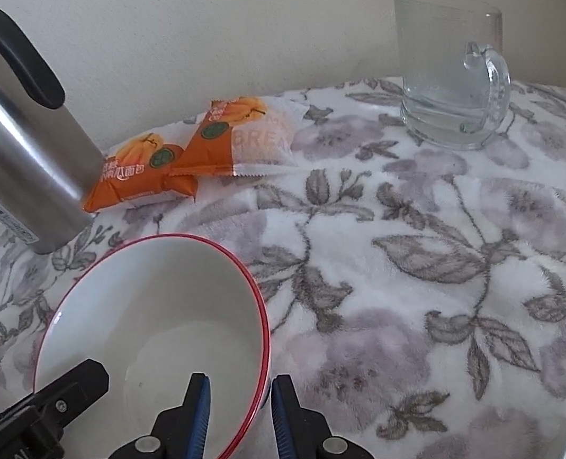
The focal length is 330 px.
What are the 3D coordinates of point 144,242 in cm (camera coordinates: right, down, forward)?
(-6.4, 0.4, 14.1)

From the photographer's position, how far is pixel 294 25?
0.306 m

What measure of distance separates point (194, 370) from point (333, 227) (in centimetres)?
11.3

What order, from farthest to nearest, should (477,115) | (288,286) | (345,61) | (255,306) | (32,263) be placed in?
1. (345,61)
2. (32,263)
3. (477,115)
4. (288,286)
5. (255,306)

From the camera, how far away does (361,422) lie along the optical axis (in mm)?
125

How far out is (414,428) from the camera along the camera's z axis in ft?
0.385

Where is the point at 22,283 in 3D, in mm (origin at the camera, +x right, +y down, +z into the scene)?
(-258, 41, 247)

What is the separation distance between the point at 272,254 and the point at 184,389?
0.091m

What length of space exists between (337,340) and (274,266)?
2.22 inches

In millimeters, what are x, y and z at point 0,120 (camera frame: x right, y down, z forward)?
(-216, -105, 178)

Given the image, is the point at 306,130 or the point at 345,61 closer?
the point at 306,130

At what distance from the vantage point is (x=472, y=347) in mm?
134

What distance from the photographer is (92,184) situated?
0.885 ft

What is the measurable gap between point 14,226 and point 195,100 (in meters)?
0.246

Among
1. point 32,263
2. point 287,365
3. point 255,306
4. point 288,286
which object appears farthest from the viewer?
point 32,263

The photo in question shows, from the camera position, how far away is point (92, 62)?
30.0 centimetres

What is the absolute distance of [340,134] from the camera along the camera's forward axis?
25.7cm

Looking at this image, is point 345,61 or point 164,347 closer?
point 164,347

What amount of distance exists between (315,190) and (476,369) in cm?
14.5

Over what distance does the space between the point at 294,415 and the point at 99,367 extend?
99mm

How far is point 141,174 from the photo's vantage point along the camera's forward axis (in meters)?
0.233

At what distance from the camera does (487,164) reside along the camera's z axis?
0.677 feet

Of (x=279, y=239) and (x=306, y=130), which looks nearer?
(x=279, y=239)
